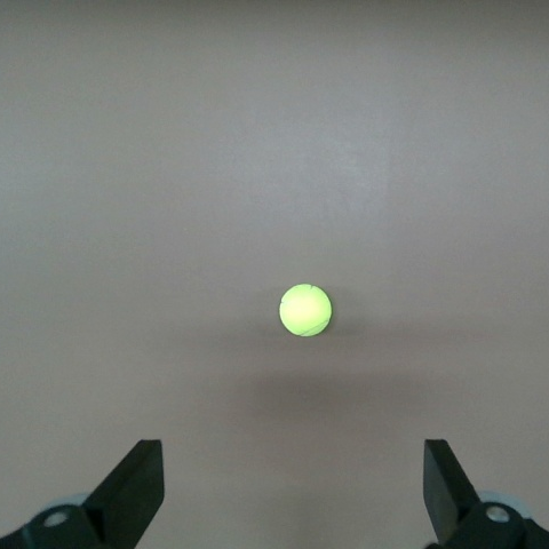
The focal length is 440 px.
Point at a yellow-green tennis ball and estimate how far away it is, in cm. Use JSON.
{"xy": [304, 311], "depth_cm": 54.3}
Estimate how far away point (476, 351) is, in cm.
58.5
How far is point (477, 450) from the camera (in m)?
0.600
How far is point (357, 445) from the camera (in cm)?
60.5
